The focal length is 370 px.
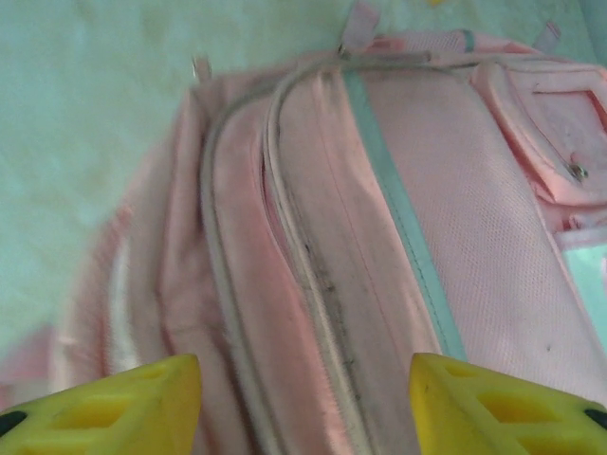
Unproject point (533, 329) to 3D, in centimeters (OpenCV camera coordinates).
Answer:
(11.2, 4.8, 18.1)

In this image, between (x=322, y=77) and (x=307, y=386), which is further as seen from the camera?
(x=322, y=77)

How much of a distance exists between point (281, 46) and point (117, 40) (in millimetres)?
115

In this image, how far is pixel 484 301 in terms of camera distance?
0.578 feet

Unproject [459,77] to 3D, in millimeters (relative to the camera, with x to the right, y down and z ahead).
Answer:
(96, -95, 228)

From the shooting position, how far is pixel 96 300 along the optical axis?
0.15 meters

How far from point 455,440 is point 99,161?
0.704 feet

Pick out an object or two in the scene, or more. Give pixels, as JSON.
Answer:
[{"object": "grey zip seams", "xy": [310, 277]}]

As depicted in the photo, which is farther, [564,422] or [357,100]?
[357,100]

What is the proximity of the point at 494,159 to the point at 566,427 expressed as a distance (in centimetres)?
18.0

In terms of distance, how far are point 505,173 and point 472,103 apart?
0.05m

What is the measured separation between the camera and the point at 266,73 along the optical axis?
8.96 inches

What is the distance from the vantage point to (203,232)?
172 mm

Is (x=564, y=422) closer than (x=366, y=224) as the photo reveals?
Yes

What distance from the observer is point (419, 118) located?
0.670ft

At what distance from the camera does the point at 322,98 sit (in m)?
0.19

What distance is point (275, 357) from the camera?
0.525 ft

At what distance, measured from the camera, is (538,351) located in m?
0.18
